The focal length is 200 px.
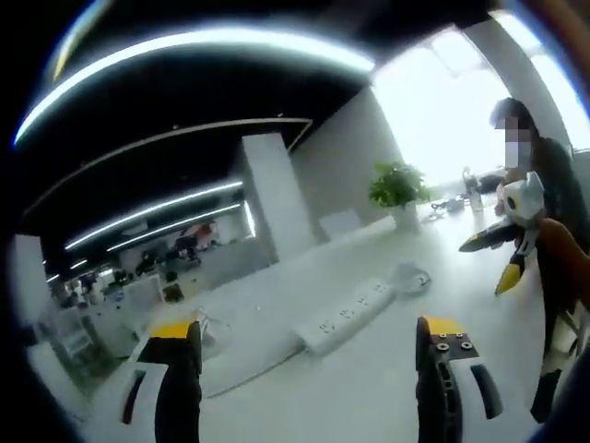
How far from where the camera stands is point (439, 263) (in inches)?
15.31

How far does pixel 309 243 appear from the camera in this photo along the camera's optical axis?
9.962 ft

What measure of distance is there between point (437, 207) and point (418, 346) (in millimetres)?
1350

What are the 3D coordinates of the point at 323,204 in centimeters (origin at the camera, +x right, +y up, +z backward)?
(36.4, 51.5, -360.1)

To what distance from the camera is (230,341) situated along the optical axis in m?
0.36

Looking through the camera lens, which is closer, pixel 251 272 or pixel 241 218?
pixel 251 272

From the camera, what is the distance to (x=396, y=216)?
91.6cm

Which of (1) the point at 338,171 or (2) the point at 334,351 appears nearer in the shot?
(2) the point at 334,351

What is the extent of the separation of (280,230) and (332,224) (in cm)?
138.5

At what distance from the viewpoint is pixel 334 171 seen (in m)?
3.09

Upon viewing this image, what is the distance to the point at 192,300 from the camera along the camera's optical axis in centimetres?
83.3

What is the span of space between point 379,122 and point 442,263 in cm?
233.4

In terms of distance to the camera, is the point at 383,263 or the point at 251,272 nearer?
the point at 383,263

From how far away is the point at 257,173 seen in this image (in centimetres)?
274.2

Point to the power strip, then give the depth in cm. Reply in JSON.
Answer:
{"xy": [350, 312], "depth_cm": 30.4}

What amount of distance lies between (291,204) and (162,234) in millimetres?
3205

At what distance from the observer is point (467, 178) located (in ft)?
2.14

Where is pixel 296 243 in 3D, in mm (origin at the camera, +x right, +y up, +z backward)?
(-107, -165, -2940)
